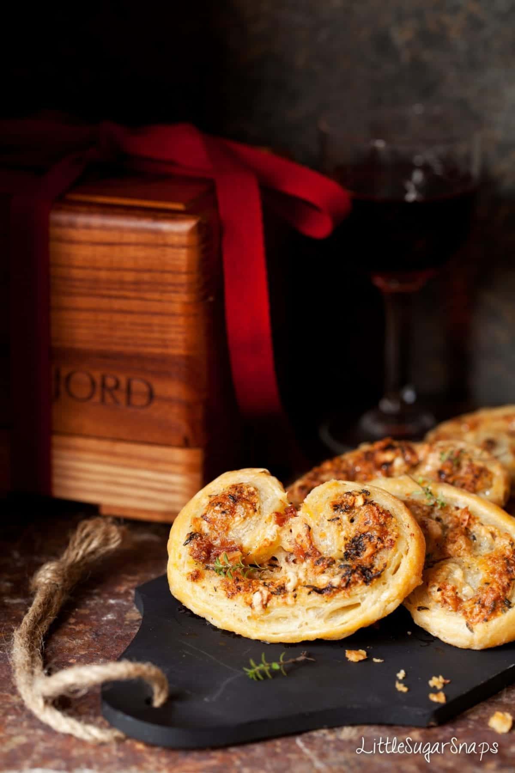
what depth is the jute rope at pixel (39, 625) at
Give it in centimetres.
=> 61.3 cm
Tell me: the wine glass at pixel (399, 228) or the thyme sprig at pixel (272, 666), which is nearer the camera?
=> The thyme sprig
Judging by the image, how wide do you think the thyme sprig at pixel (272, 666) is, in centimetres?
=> 1.0 cm
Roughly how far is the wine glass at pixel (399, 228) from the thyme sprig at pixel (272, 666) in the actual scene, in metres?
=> 0.236 m
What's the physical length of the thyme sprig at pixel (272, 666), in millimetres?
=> 26 mm
